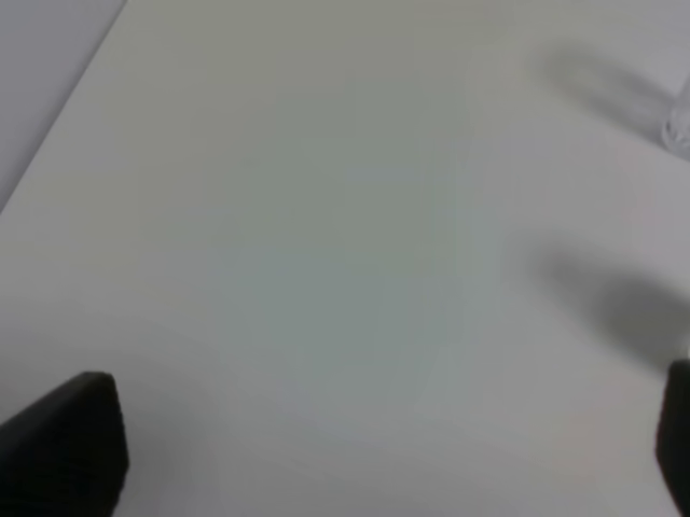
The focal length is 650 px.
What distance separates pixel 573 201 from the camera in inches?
17.43

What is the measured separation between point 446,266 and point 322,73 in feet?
0.69

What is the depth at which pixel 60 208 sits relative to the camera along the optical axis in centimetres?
44.5

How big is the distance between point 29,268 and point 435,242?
0.26 meters

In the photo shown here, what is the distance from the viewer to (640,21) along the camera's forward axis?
57.1 centimetres

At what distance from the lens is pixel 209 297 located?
15.64 inches

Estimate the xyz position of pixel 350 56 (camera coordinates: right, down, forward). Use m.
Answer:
(0.006, -0.163, 0.542)

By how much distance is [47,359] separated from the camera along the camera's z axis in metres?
0.37

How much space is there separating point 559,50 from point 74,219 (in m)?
0.40

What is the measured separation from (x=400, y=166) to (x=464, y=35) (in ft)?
0.55

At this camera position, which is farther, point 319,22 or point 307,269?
point 319,22

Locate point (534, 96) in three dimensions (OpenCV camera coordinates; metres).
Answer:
(0.147, -0.122, 0.510)

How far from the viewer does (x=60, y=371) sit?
1.209 ft

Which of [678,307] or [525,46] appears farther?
[525,46]

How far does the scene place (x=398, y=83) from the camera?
1.707ft

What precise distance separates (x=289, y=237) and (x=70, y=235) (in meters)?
0.14

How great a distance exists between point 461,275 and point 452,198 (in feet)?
0.21

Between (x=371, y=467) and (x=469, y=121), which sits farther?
(x=469, y=121)

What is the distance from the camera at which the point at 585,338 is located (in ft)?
1.24

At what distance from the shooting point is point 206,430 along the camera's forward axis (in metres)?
0.35

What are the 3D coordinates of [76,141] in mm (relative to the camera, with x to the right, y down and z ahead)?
(-197, -83, 485)
